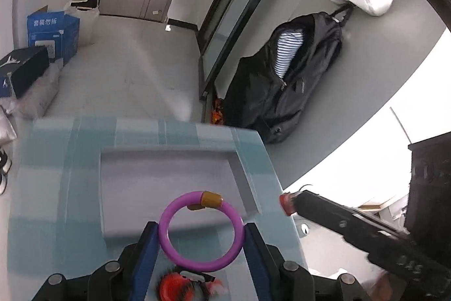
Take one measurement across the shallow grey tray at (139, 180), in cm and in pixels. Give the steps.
Actual size ≈ 19.5 cm
Opposite edges: (99, 194), (246, 179)
Size in pixels = √((246 - 99)² + (194 - 179)²) = 148 px
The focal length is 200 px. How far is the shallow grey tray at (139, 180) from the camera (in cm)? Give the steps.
Distance from the camera = focal length × actual size / size in pixels = 200 × 19.5 / 148 = 26.4 cm
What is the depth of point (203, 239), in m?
0.263
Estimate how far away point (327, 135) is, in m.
0.429
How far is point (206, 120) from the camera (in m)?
1.005
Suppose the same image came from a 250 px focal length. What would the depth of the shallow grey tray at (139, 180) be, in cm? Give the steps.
Distance from the camera = focal length × actual size / size in pixels = 250 × 19.5 / 148 = 32.9 cm
